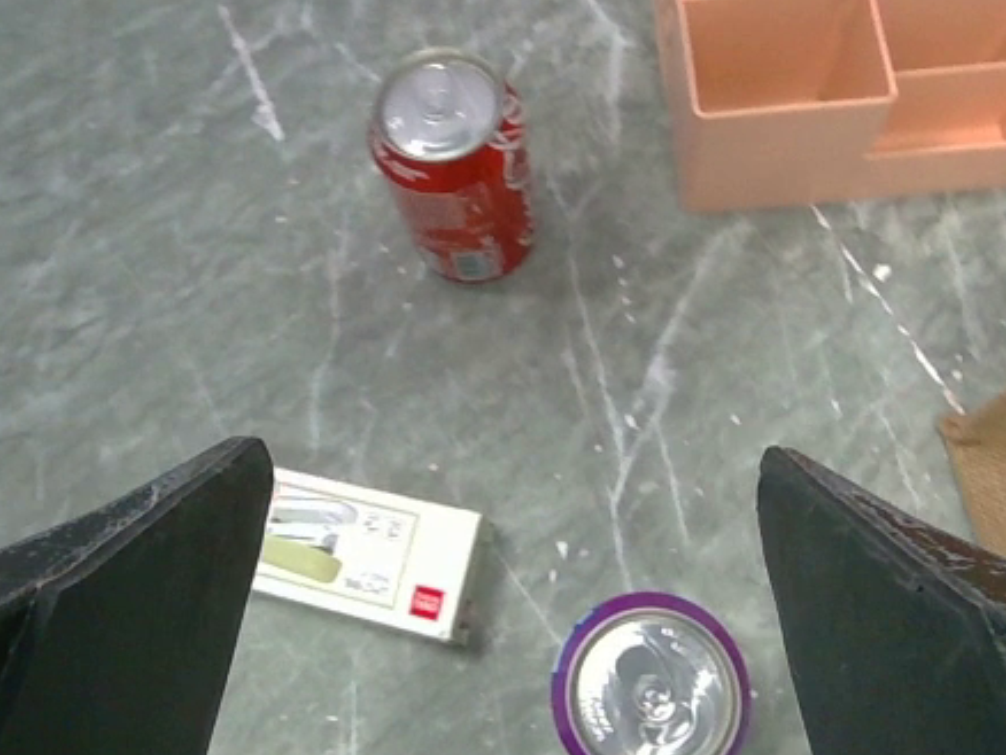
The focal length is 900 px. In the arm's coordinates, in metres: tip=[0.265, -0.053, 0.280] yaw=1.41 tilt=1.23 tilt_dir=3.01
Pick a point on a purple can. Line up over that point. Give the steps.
Purple can: pixel (651, 694)
Going straight down, the gripper lands at: (581, 603)
Gap right in the picture ~ 0.024 m
Gap up in the picture ~ -0.037 m
Picture right, in the arm's axes = (cos(yaw), sin(yaw)) = (cos(1.41), sin(1.41)) = (0.160, 0.987)
Picture up, in the arm's axes = (-sin(yaw), cos(yaw)) = (-0.987, 0.160)
Move = gap right * picture right + gap up * picture up = 0.024 * (0.160, 0.987) + (-0.037) * (-0.987, 0.160) = (0.040, 0.018) m
Goal = tip + move = (0.265, -0.053) + (0.040, 0.018) = (0.305, -0.035) m
Distance to move = sqrt(0.040**2 + 0.018**2) = 0.044 m
Lined up already (within 0.02 m)? 0.044 >= 0.02, so no
